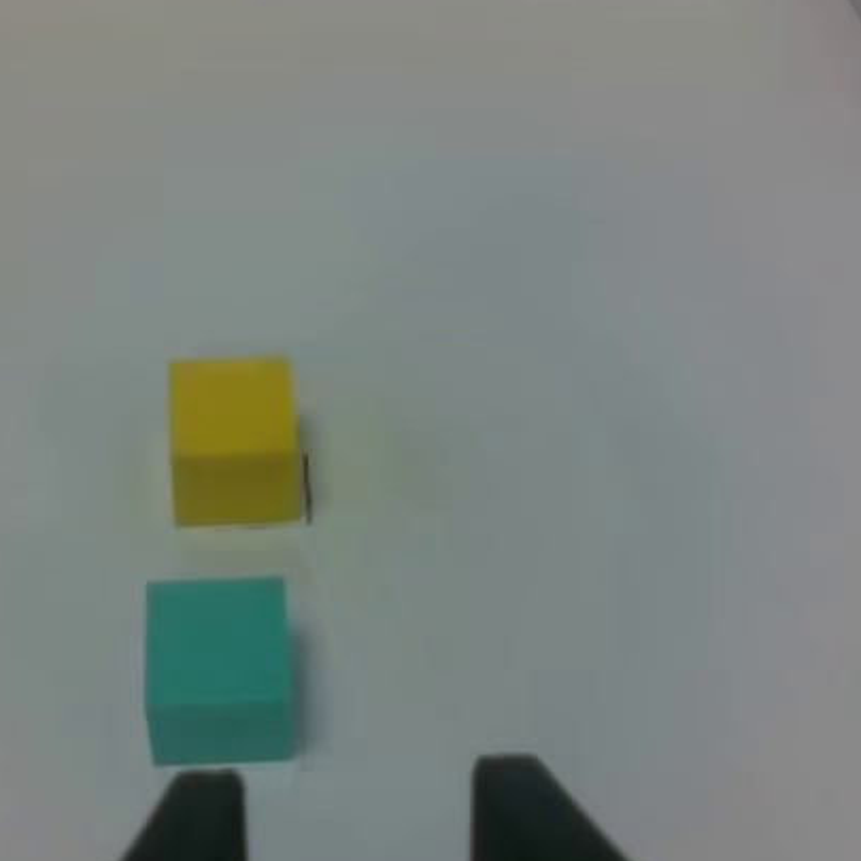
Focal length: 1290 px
Q: how wide would u say the yellow cube at x=237, y=426 is
Answer in inches. Number only.
A: 1.6
Q: depth of the teal-green cube at x=217, y=674
Answer in inches. Number only.
A: 14.0
Q: Straight-line distance, the yellow cube at x=237, y=426 to the teal-green cube at x=217, y=674 in inches? Number only.
A: 3.5
Q: From this vantage point, how far off is the yellow cube at x=237, y=426 in inches? Number only.
A: 16.1
